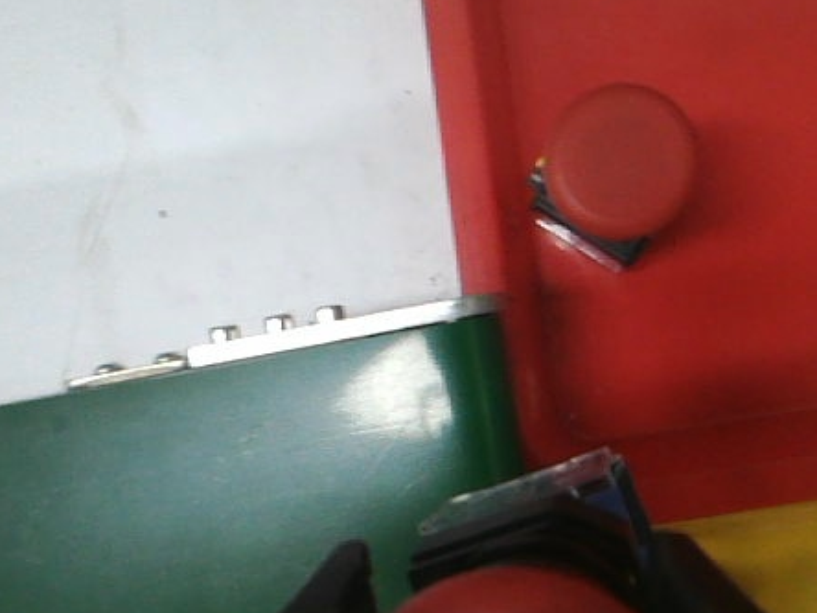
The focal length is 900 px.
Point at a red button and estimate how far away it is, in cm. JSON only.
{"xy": [619, 153], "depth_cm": 21.8}
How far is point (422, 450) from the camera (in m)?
0.227
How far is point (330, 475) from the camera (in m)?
0.229
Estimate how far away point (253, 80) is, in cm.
30.0
